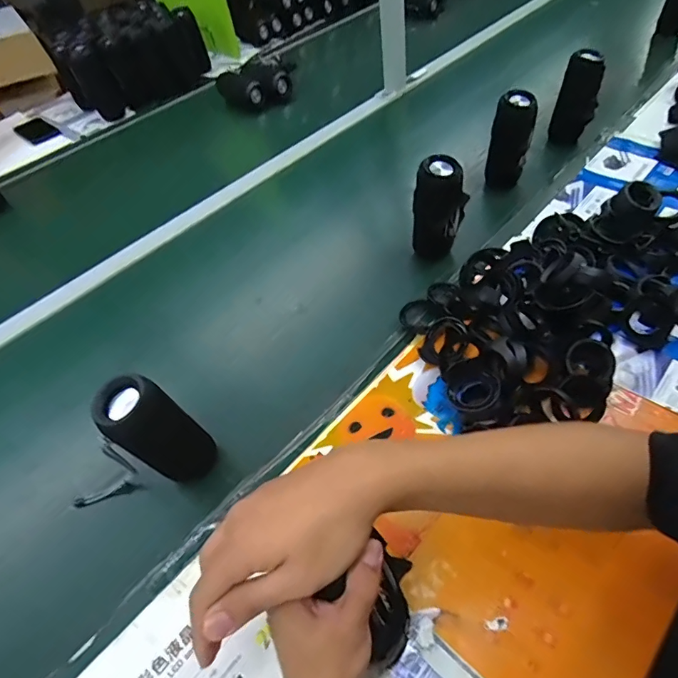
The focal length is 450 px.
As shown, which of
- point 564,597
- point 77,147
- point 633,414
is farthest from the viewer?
point 77,147

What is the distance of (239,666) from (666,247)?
74.4 cm

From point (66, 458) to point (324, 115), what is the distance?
4.108ft

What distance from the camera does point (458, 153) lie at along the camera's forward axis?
1.050 m

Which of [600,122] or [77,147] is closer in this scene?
[600,122]

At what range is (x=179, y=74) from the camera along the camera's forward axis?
141.8cm

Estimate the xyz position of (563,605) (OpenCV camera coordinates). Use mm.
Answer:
(207, 246, 391)

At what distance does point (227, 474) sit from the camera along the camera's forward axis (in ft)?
1.780

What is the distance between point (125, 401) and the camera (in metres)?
0.447

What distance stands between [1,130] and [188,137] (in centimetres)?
47.7

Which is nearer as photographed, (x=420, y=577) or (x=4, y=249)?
(x=420, y=577)

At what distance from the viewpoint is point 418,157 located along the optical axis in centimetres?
126.0

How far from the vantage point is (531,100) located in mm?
736

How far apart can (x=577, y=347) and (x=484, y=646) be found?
335mm

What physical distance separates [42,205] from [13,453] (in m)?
0.660

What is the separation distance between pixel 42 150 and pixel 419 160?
1.042 m

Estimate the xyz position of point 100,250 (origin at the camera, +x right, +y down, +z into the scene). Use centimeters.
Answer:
(-64.0, -23.5, 126.9)

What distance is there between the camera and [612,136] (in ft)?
2.837

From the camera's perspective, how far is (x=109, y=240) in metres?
1.287

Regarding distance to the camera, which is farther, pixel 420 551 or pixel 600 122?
pixel 600 122

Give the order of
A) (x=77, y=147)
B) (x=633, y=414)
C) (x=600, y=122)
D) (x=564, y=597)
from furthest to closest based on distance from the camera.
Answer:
(x=77, y=147) > (x=600, y=122) > (x=633, y=414) > (x=564, y=597)

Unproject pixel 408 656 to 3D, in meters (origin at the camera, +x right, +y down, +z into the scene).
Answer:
(0.063, 0.286, 0.388)

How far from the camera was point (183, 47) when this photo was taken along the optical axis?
138.3cm
